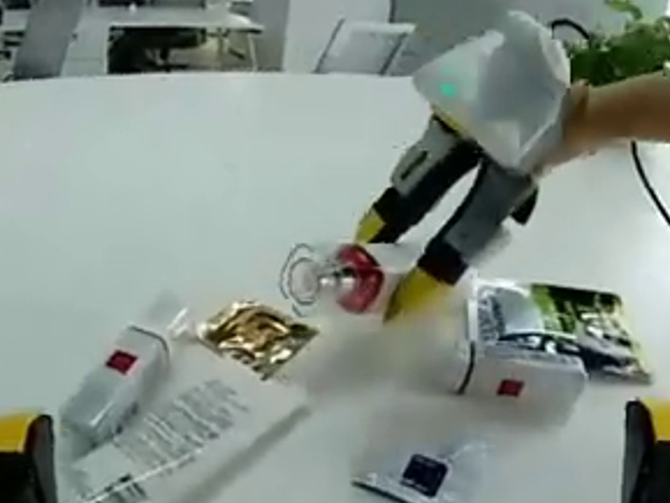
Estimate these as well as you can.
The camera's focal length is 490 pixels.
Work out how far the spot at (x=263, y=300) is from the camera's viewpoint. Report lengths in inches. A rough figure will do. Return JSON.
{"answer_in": 15}
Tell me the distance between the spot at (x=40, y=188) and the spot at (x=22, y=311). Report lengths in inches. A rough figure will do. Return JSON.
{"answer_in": 8}
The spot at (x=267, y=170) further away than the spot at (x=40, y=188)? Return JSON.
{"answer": true}
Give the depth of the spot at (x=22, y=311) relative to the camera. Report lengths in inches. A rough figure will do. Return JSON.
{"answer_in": 12}
